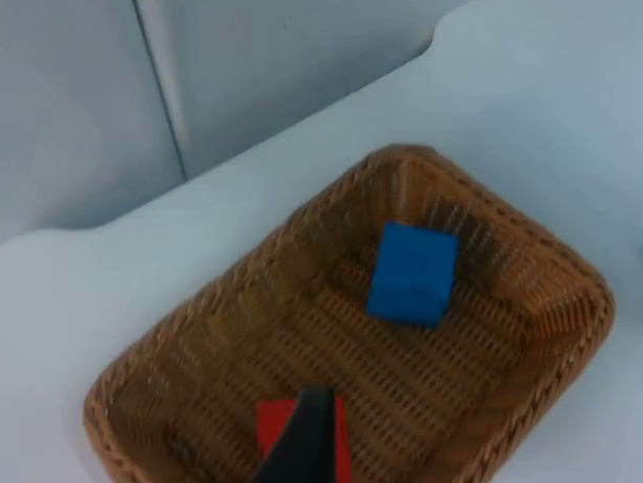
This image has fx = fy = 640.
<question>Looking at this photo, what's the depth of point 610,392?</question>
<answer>43.0 cm</answer>
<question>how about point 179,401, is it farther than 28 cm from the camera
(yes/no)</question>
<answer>Yes</answer>
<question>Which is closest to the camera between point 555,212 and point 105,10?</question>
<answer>Point 105,10</answer>
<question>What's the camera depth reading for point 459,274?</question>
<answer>46.1 cm</answer>
